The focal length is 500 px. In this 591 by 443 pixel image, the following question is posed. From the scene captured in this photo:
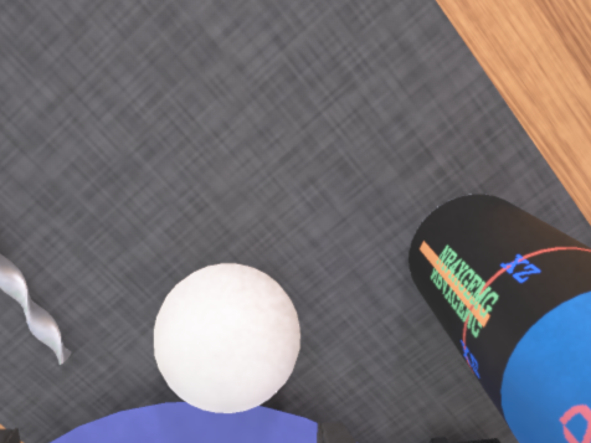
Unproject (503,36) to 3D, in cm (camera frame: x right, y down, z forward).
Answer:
(7.9, -7.1, 19.4)

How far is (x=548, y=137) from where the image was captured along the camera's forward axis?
20.6 cm

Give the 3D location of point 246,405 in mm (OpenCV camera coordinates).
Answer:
(-18, 66, 177)

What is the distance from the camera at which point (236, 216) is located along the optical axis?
210 millimetres

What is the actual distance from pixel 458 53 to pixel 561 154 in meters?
0.061

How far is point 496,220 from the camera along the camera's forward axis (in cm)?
17.4

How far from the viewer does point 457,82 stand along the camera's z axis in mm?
198

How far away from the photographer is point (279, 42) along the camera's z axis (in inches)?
7.50

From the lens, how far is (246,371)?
0.552 ft

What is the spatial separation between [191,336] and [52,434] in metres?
0.126

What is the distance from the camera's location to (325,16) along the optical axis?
0.618ft

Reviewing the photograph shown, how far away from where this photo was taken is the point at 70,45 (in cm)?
18.7

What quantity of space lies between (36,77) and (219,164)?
0.077m
